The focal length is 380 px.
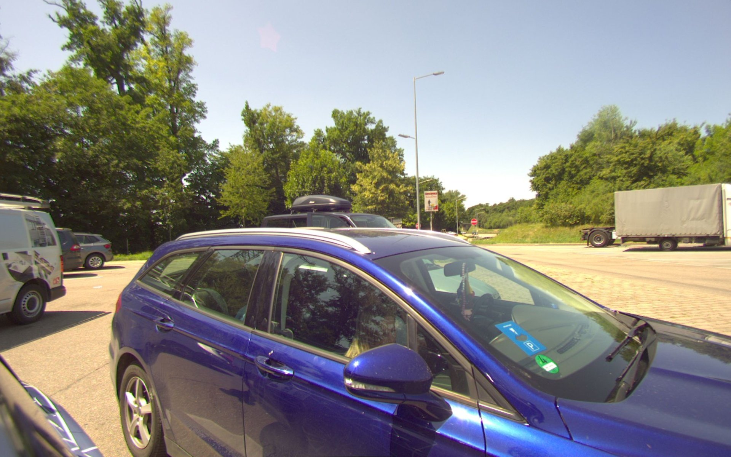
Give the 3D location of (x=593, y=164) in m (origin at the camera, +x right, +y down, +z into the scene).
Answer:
(28.57, -7.43, 46.49)

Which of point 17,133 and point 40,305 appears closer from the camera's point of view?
point 40,305

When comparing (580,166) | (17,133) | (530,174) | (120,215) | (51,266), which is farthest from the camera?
(530,174)

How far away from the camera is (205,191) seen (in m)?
37.6

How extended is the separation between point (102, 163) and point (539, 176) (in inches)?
1856

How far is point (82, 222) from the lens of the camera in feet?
78.0

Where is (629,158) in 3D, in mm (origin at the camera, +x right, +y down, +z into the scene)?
(25434, -6326, 35896)

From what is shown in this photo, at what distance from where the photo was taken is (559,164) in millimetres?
45487

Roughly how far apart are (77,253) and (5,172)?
12866mm

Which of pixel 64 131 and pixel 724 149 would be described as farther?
pixel 724 149

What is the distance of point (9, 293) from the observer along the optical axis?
6.00 metres

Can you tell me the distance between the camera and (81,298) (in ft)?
29.2

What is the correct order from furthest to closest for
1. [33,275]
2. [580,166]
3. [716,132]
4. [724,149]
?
[580,166] → [716,132] → [724,149] → [33,275]

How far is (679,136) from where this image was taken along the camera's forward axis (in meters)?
38.8

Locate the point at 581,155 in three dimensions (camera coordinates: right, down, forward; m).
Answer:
(28.23, -8.83, 48.47)

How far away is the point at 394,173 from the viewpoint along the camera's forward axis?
25.5 metres

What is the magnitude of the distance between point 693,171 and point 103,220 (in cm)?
4750

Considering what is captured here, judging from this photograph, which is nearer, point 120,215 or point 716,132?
point 120,215

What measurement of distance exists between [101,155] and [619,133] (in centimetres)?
4963

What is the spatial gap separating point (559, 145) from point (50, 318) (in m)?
52.8

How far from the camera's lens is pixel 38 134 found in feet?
82.7

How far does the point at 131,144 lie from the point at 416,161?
65.9ft

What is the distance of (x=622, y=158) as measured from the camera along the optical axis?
38.2 metres
